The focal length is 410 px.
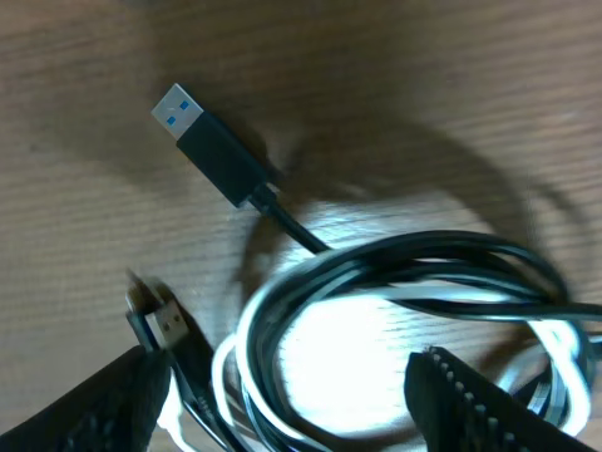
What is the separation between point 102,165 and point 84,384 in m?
0.079

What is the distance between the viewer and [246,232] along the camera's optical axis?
5.43 inches

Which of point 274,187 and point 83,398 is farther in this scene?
point 274,187

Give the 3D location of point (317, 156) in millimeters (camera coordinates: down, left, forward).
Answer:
(-22, -5, 130)

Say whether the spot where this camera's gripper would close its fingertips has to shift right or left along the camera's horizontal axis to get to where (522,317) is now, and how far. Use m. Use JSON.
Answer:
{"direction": "right", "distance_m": 0.067}

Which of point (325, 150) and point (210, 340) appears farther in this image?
point (210, 340)

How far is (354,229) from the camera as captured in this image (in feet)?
0.453

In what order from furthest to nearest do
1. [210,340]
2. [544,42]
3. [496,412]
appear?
[210,340] → [544,42] → [496,412]

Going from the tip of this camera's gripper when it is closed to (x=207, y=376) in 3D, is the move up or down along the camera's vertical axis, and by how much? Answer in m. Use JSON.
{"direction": "down", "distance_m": 0.022}

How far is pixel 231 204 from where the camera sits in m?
0.134

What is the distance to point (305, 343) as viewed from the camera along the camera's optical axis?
152 mm

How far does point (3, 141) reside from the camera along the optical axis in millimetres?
126

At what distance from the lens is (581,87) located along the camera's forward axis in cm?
12.5

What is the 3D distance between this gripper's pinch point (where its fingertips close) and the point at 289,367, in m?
0.063

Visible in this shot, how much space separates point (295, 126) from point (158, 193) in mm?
50

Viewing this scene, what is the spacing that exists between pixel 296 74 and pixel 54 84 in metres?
0.074

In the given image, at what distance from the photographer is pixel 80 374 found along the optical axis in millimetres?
155

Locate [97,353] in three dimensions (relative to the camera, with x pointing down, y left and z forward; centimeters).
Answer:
(4.9, 7.8, 15.2)

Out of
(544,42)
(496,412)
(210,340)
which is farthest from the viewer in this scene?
(210,340)

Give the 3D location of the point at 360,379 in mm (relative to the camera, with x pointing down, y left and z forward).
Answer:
(59, -23, 158)

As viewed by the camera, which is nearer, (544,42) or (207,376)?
(544,42)

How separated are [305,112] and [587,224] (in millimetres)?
102

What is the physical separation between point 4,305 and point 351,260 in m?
0.128

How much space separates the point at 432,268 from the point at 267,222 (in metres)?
0.054

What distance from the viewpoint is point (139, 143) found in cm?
12.8

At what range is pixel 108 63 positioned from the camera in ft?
0.393

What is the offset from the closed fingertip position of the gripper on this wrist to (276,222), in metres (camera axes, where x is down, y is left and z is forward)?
(-0.035, 0.004, 0.042)
